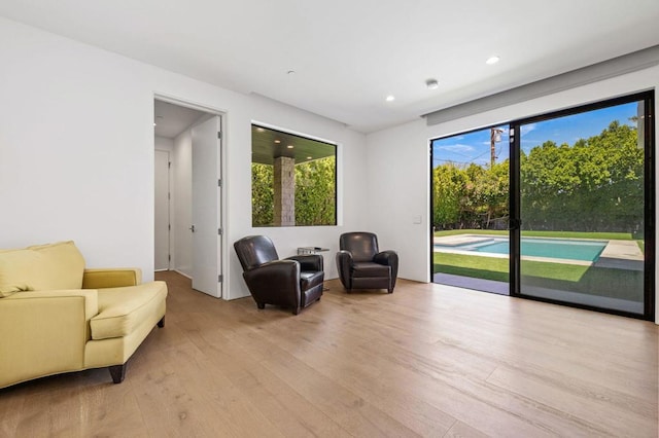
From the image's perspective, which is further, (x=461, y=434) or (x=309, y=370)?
(x=309, y=370)

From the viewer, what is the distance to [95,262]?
275 cm

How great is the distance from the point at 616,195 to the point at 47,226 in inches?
228

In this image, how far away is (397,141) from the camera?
518 centimetres

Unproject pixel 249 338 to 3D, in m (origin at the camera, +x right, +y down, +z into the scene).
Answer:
(-0.72, 1.08, 2.55)

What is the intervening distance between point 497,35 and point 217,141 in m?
3.36

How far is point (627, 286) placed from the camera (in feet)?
10.4

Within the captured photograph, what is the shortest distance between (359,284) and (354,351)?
5.98 ft

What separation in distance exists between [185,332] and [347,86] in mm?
3366

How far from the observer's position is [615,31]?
2.55 metres

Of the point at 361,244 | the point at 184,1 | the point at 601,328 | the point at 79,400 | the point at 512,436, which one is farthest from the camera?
the point at 361,244

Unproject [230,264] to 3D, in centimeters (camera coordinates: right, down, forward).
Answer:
(-133, 61, 377)

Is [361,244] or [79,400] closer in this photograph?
[79,400]

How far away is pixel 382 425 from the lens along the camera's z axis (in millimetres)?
1479

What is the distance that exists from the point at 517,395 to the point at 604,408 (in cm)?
43

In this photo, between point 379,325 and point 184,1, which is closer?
point 184,1

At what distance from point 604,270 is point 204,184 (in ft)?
17.0

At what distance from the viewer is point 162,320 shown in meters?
2.81

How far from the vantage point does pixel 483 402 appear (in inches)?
65.5

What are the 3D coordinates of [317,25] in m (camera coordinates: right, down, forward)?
(-0.10, -1.70, 2.47)

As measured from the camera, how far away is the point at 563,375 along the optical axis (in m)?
1.94

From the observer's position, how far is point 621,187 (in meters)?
3.18

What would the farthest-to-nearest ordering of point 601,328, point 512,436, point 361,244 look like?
point 361,244 → point 601,328 → point 512,436
